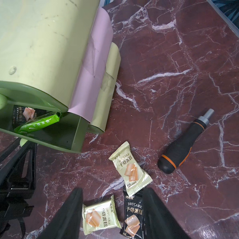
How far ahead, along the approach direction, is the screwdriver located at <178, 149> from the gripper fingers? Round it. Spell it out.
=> Five inches.
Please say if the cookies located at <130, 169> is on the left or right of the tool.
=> Right.
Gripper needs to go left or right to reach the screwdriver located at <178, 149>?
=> Right.
